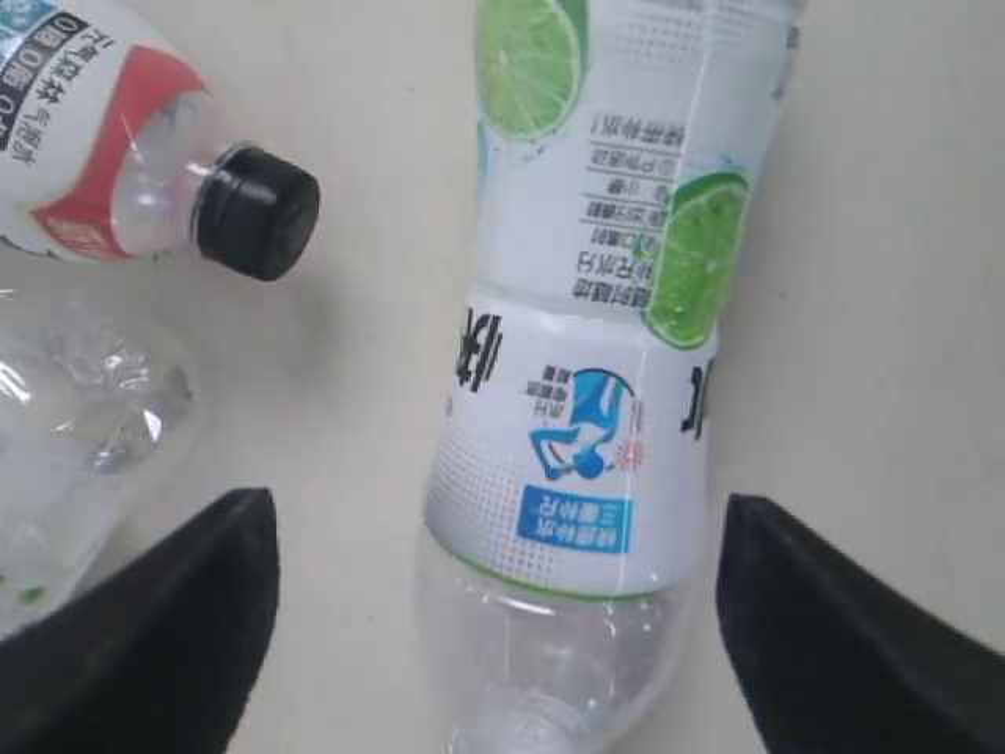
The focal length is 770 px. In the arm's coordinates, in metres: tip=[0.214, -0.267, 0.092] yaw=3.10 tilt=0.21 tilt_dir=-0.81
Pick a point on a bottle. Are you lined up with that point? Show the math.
Bottle: at (605, 313)
Spot straight below the gripper: (538, 450)
Gap right in the image ≈ 0.013 m
Gap up in the image ≈ 0.030 m
Image right, in the arm's axes = (cos(yaw), sin(yaw)) = (cos(3.10), sin(3.10)) = (-0.999, 0.042)
Image up, in the arm's axes = (-sin(yaw), cos(yaw)) = (-0.042, -0.999)
Move = gap right × image right + gap up × image up = 0.013 × (-0.999, 0.042) + 0.030 × (-0.042, -0.999) = (-0.014, -0.029) m
Goal = tip + move = (0.214, -0.267) + (-0.014, -0.029) = (0.200, -0.296) m
Length of the move = √((-0.014)² + (-0.029)²) = 0.032 m
Lined up (within 0.02 m)? 0.032 ≥ 0.02, so no
